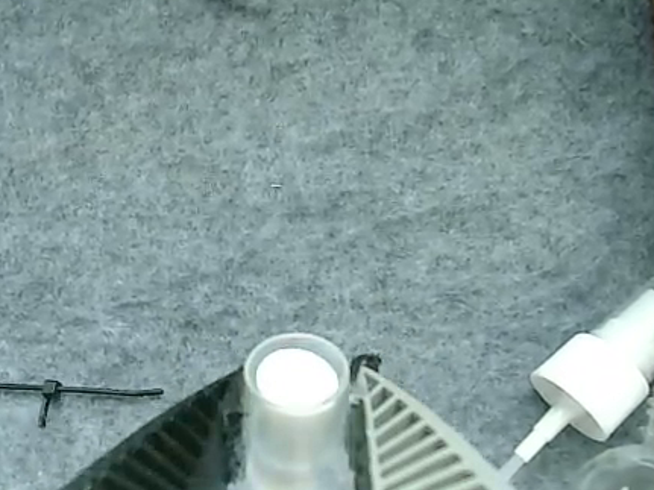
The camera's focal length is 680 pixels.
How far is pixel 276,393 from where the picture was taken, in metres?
~0.129 metres
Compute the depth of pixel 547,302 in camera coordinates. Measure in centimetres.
~19.7 centimetres
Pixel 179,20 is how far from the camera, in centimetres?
~22.6 centimetres
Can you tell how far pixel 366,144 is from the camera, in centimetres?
~21.1 centimetres
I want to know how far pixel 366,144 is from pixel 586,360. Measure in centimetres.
~8.6 centimetres
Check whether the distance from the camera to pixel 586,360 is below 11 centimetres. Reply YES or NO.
NO
